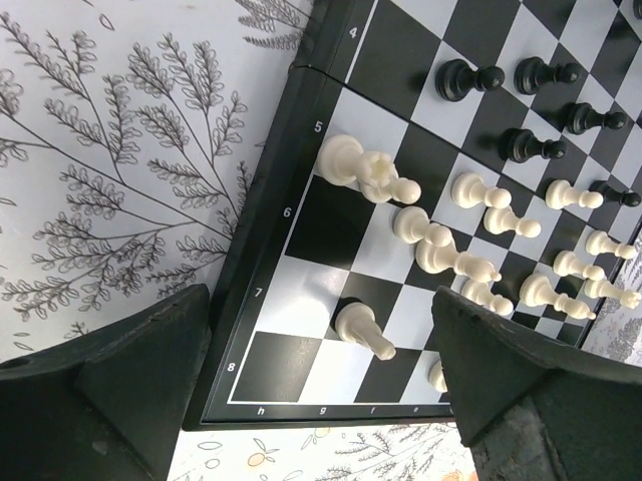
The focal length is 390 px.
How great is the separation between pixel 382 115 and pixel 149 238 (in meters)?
0.097

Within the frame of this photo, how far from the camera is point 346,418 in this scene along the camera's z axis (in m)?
0.197

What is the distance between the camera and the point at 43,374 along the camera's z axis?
0.208 ft

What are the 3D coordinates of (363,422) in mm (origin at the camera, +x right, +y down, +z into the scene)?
(22, 95, 207)

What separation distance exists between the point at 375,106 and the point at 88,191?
0.103 metres

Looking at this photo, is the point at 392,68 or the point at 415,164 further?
the point at 415,164

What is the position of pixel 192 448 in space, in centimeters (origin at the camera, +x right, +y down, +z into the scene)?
(-5.8, 9.2, 17.4)

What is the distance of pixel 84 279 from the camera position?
131mm

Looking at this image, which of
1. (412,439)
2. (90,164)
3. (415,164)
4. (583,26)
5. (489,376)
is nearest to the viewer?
(489,376)

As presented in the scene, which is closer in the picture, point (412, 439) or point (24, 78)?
point (24, 78)

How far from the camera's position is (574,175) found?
0.728 ft

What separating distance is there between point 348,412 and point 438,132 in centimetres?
14.0

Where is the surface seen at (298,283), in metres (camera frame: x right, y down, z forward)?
(-0.009, 0.015, 0.155)

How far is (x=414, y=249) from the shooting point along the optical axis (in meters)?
0.179

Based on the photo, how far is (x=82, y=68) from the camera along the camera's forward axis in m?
0.113

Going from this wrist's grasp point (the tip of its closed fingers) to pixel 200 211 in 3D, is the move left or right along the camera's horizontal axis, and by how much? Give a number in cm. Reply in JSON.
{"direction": "left", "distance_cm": 4.3}

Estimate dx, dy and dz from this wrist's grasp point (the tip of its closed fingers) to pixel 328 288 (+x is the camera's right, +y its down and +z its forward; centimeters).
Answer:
(0.4, -0.1, 1.3)

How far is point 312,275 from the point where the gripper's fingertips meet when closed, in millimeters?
10

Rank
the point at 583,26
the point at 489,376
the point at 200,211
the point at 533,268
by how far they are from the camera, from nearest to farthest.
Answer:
the point at 489,376 < the point at 200,211 < the point at 583,26 < the point at 533,268

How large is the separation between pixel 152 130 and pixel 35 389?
0.090 metres

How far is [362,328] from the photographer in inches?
6.49

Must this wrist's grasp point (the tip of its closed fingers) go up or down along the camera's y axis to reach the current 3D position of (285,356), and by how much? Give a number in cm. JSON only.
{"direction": "down", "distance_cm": 2.8}

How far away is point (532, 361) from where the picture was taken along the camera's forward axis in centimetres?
7.8

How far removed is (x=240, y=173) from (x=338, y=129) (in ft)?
0.130

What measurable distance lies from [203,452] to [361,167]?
0.145 metres

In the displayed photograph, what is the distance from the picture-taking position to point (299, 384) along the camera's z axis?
17.3cm

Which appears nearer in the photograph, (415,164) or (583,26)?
(415,164)
